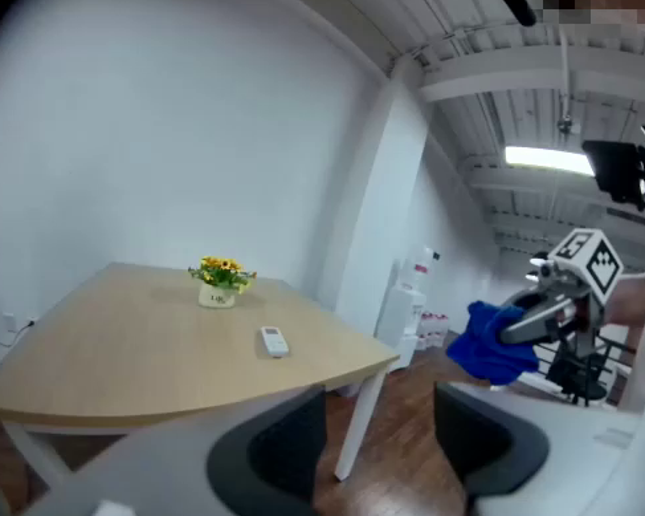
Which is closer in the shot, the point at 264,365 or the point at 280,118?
the point at 264,365

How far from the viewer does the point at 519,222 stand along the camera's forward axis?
2747 mm

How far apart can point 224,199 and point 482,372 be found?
1330mm

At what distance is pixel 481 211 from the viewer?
3.034 meters

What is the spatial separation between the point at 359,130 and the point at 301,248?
106.0cm

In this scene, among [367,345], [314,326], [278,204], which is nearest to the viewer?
[367,345]

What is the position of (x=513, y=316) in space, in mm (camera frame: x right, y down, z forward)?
(219, 62, 159)

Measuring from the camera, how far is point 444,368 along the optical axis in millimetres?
1853

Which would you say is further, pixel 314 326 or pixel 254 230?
pixel 254 230

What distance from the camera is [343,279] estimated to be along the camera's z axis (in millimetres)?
1386

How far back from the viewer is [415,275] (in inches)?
68.14

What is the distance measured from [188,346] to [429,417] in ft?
5.316

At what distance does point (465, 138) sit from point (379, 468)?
336.5 centimetres

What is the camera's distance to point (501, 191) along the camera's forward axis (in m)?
2.565

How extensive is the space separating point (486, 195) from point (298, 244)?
3674mm

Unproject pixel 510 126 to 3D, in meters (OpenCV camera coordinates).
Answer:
(1.925, -1.569, 1.422)

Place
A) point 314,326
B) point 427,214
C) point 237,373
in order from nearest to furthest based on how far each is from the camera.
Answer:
1. point 237,373
2. point 314,326
3. point 427,214

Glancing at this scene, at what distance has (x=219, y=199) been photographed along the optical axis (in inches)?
44.52

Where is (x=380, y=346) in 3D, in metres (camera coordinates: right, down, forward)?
(0.195, 0.307, 0.622)

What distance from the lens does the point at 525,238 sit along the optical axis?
3.282 metres

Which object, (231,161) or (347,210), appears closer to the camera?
(231,161)

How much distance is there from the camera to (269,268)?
135.5cm

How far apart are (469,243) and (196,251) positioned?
3.842 meters
